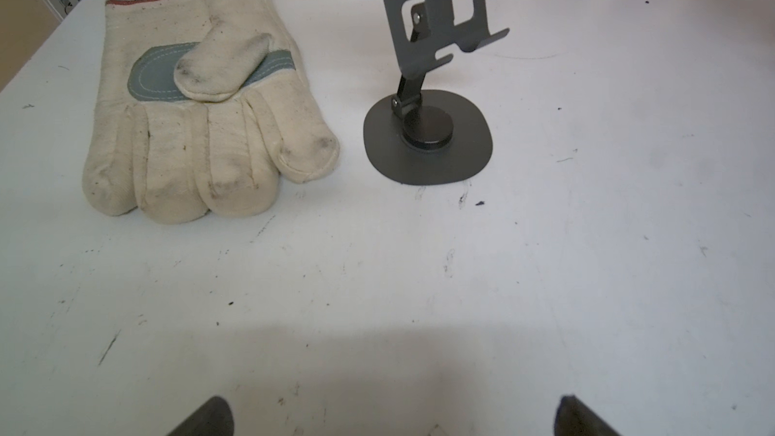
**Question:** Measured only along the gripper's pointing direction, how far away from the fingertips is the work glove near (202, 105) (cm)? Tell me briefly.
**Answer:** 15.1 centimeters or so.

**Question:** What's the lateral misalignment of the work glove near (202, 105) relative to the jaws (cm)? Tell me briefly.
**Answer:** Maybe 11.9 centimeters to the left.

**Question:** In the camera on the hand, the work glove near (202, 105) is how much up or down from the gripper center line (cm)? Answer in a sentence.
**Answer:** Go 6.1 centimeters up.

